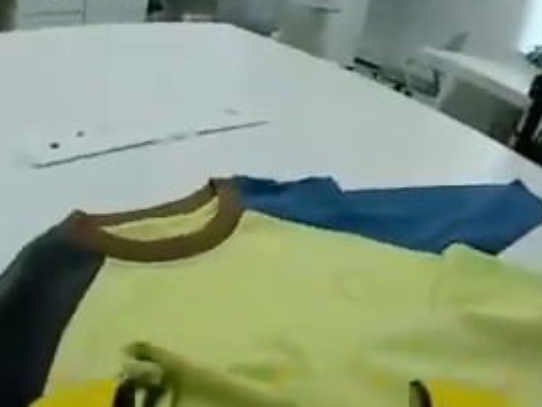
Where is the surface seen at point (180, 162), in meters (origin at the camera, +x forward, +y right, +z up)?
(0.393, -0.085, 0.039)

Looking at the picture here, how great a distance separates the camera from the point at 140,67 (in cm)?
62.5

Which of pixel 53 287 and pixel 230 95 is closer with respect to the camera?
pixel 53 287

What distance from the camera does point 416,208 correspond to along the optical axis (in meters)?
0.411

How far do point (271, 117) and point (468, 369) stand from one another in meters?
0.399

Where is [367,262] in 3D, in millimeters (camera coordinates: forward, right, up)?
(311, 72, -44)

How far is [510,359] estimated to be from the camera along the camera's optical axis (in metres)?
0.239

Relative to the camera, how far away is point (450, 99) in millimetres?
2436

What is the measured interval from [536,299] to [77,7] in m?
2.398

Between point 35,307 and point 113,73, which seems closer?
point 35,307

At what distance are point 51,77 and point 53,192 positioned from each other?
0.307 m

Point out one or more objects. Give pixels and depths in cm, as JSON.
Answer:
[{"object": "garment", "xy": [289, 349], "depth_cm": 22.2}, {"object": "pale strip", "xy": [138, 136], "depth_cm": 41.7}]

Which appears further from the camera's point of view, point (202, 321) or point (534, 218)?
point (534, 218)

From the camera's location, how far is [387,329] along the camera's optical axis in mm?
246

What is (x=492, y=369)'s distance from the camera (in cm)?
23.3

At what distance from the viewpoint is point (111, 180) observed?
13.41 inches

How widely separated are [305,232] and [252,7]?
99.78 inches

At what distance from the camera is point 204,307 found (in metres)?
0.240
